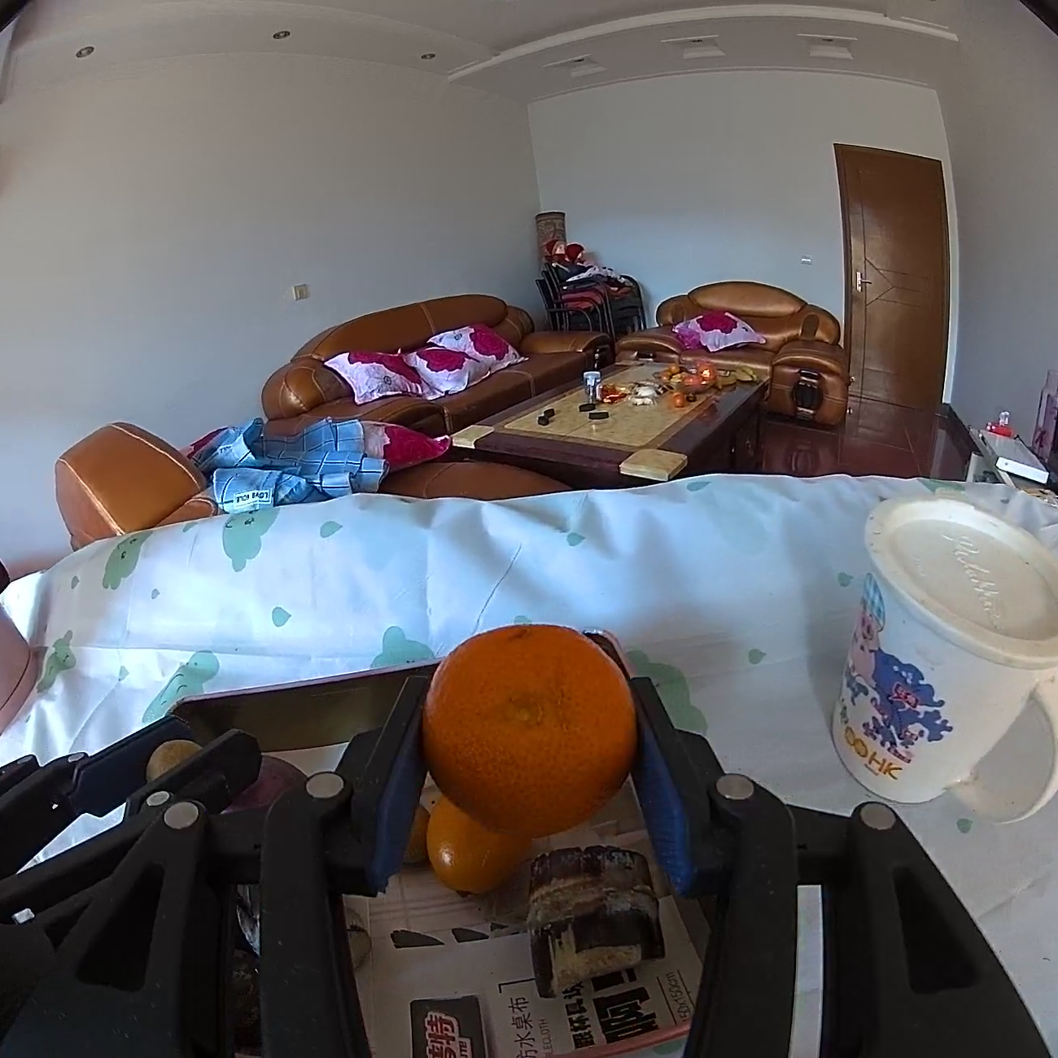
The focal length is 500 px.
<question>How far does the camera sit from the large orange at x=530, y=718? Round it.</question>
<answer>Approx. 3 in</answer>
